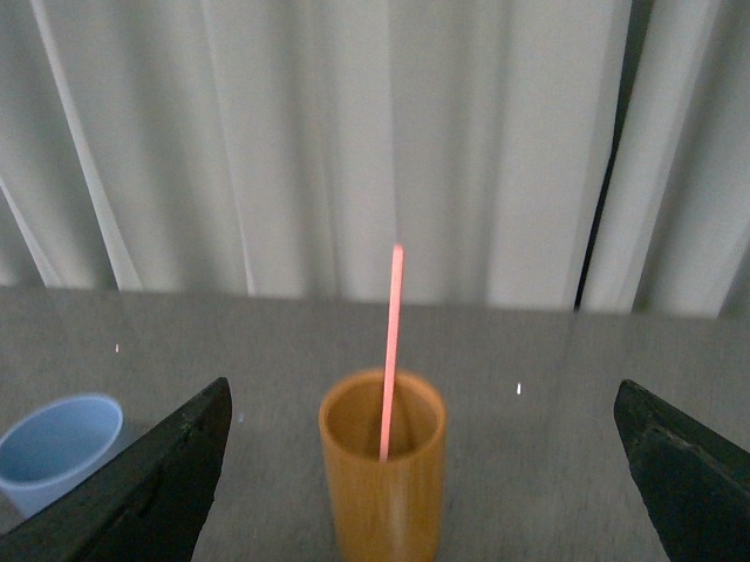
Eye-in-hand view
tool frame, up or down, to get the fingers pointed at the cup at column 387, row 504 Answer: Down.
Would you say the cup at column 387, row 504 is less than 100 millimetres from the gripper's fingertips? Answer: No.
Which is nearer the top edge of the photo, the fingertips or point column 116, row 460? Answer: The fingertips.
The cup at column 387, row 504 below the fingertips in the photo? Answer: Yes.
